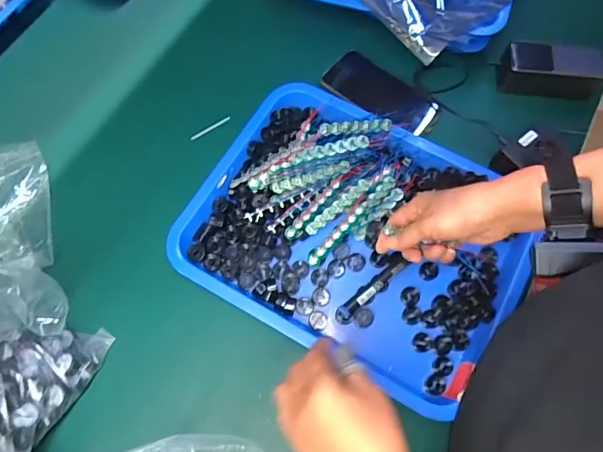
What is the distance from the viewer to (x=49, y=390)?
1.486 ft

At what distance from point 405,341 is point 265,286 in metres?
0.172

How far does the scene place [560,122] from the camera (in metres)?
0.621

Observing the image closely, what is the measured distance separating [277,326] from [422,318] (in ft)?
0.557

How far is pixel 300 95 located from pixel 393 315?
309 mm

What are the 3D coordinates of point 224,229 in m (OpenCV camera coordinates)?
(-0.092, 0.004, 0.550)

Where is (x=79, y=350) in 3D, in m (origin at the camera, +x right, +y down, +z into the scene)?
(-0.243, 0.136, 0.503)

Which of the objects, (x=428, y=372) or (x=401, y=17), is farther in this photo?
(x=401, y=17)

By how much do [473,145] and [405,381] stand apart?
32.7 cm

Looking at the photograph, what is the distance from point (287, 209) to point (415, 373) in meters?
0.237

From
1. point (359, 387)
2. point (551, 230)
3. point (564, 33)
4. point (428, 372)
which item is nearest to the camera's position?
point (359, 387)

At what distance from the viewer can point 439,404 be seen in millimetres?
471

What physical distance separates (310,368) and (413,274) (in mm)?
232

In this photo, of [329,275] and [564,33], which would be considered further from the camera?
[564,33]

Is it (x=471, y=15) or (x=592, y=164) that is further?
(x=471, y=15)

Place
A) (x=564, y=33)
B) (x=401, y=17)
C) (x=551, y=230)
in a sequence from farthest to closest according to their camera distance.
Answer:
1. (x=564, y=33)
2. (x=401, y=17)
3. (x=551, y=230)

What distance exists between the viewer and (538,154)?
0.567 m

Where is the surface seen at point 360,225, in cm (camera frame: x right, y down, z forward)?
(7.1, 0.0, 55.4)

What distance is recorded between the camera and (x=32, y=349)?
0.459m

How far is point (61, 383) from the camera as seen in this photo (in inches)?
18.17

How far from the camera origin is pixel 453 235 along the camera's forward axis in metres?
0.430

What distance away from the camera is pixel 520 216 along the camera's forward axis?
40.8 cm

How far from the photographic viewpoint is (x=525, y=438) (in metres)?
0.292
